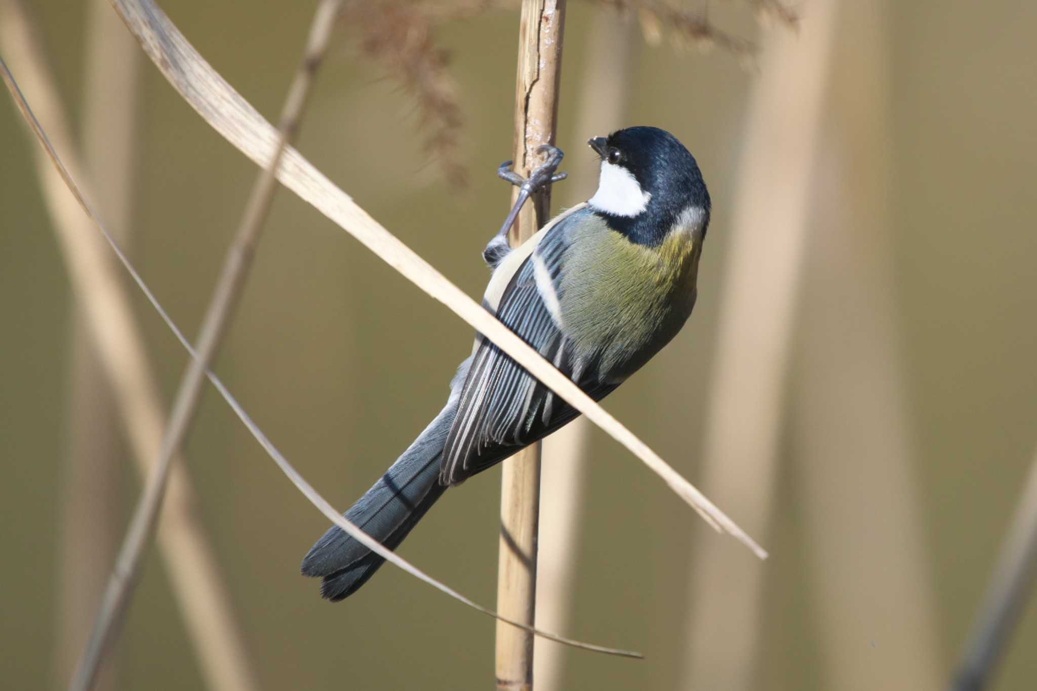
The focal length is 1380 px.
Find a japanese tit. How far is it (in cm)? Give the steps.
Pixel: (567, 318)
Edge pixels: (327, 596), (696, 165)
Apparent span = sqrt((696 - 327)^2 + (596 - 165)^2) = 567 px
Actual span: about 13.2 cm
Depth = focal length * actual span / apparent span = 1380 * 13.2 / 567 = 32.1 cm
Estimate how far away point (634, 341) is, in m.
0.32
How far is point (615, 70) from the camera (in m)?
0.33
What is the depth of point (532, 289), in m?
0.32
